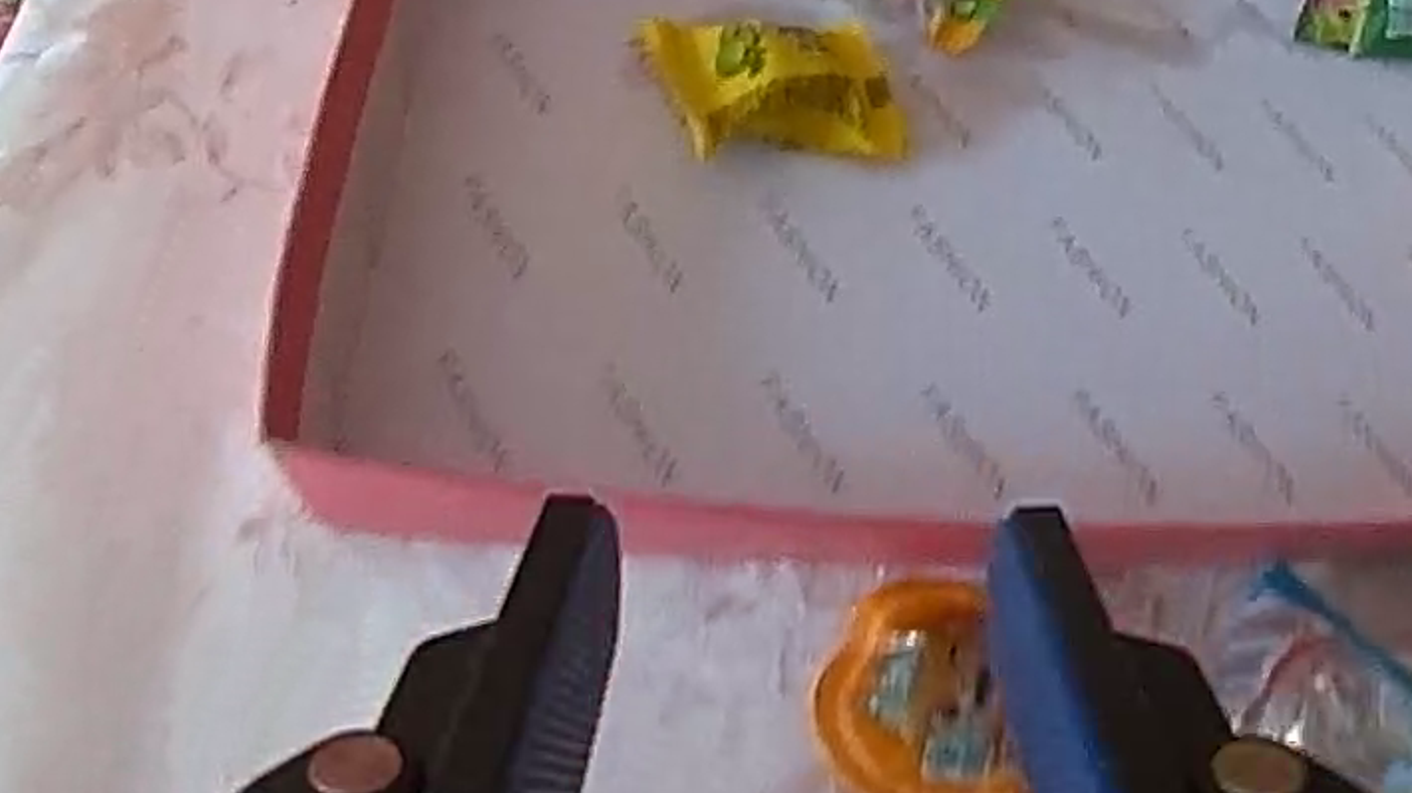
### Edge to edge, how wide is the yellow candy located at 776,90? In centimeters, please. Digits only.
2

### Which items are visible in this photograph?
The photograph shows a pink-sided tray, a yellow wrapped item, parts of other colourful wrapped items, an orange-rimmed object, some clear plastic with a blue strip, a pale surface and two gripper jaws.

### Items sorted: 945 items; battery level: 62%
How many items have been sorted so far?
A total of 945 items have been sorted so far.

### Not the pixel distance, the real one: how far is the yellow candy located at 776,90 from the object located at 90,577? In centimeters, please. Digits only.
14

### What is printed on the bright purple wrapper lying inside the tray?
The wrapper lying in full view inside the tray is yellow rather than purple, and it bears a green design with dark markings.

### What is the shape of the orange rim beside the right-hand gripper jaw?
The visible part of the orange rim is rounded, with a gently wavy outline.

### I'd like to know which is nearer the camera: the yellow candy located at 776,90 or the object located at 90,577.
object located at 90,577

